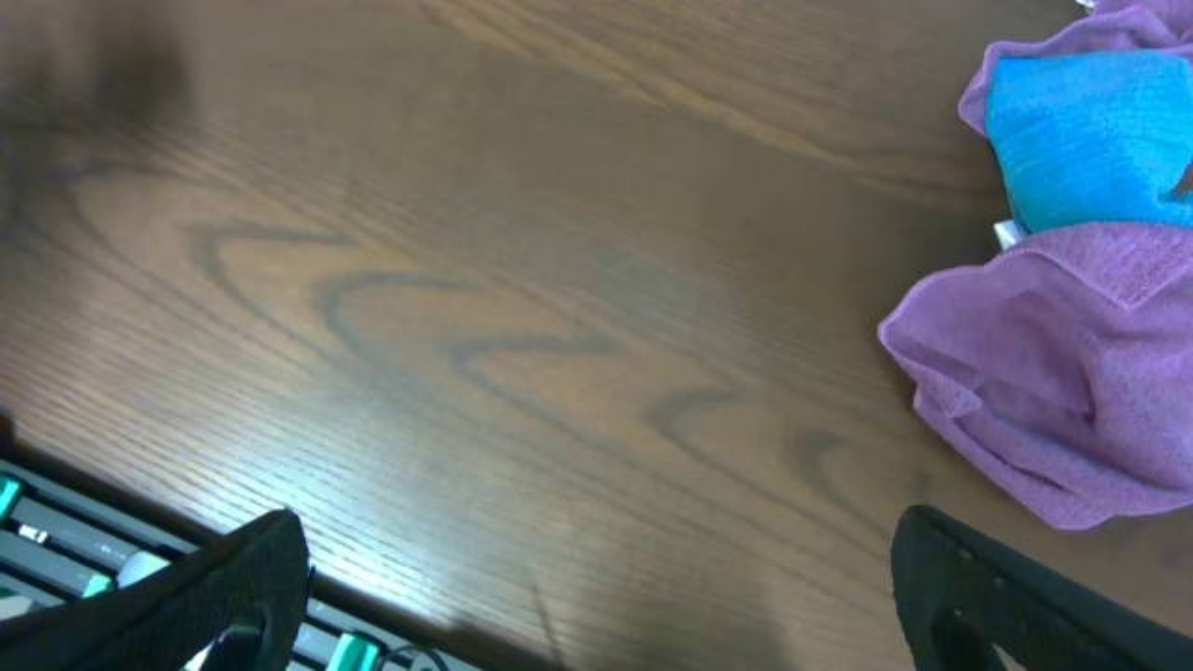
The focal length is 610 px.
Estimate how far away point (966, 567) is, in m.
0.077
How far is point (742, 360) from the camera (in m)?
0.402
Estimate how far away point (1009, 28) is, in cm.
46.5
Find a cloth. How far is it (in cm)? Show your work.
Location: (1037, 342)
Edge pixels: (1035, 235), (1035, 511)
Apparent span = 511 − 235 = 276 px
Real span ≈ 17.1 cm
Depth = focal length × real span ÷ apparent span = 610 × 17.1 ÷ 276 = 37.8 cm
